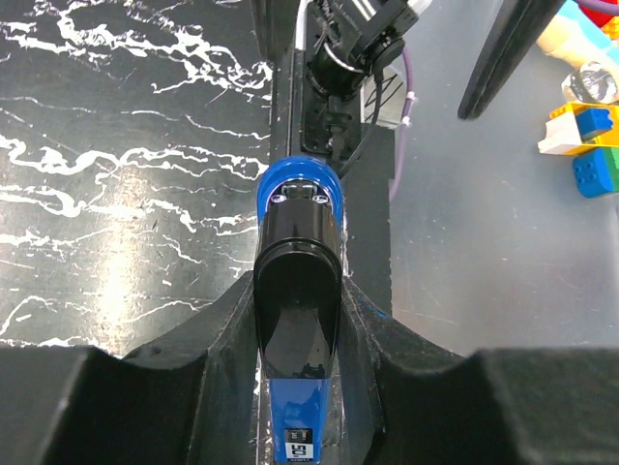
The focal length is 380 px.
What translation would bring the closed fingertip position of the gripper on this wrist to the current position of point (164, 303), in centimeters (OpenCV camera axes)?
(-12.3, 4.3, 19.3)

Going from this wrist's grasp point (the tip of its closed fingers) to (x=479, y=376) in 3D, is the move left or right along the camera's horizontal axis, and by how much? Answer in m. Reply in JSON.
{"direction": "right", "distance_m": 0.019}

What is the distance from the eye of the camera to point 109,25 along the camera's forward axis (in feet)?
1.26

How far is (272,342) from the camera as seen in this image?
128mm

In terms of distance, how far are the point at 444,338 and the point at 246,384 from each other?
1.167 ft

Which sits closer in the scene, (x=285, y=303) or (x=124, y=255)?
(x=285, y=303)

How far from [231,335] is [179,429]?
0.03 m

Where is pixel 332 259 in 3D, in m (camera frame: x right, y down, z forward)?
(0.009, 0.007, 0.114)

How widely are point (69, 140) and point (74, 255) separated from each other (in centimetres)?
10.8

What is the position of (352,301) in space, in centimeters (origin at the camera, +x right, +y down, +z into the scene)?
(1.4, 1.9, 10.9)

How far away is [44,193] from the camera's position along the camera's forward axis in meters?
0.33

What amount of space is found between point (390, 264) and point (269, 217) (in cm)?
31.3

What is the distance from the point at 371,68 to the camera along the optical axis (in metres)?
0.36

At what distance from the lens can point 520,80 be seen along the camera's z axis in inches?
21.45

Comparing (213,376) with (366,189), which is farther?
(366,189)

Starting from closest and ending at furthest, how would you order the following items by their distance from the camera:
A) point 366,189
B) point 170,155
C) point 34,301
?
point 34,301
point 170,155
point 366,189

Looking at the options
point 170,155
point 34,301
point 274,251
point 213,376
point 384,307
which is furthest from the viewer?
point 384,307

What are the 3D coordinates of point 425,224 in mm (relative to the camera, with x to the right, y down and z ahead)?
(144, -13, 443)

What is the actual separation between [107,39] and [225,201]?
206 millimetres

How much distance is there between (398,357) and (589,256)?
1.910 ft

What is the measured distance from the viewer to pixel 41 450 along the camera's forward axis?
3.2 cm

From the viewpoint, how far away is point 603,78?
54.3cm

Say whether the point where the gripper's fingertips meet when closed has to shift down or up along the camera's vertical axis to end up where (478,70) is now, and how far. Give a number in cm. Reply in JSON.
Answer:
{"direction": "up", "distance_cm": 6.1}

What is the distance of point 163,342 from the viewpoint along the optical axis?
80mm

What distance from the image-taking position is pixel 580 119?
0.52m

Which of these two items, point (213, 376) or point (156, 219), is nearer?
point (213, 376)

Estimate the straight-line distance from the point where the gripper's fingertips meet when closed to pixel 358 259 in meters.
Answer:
0.27
